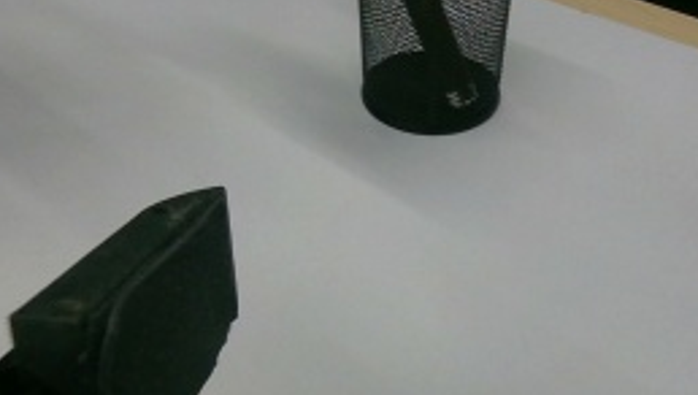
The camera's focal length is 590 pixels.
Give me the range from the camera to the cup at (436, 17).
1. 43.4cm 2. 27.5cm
2. 27.5cm

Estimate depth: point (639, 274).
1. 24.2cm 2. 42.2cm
1. 24.2cm

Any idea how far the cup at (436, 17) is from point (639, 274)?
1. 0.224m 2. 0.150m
2. 0.150m

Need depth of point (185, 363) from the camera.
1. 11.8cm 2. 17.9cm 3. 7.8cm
3. 7.8cm

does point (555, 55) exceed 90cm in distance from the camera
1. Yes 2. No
2. No

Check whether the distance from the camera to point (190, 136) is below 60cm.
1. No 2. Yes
2. Yes

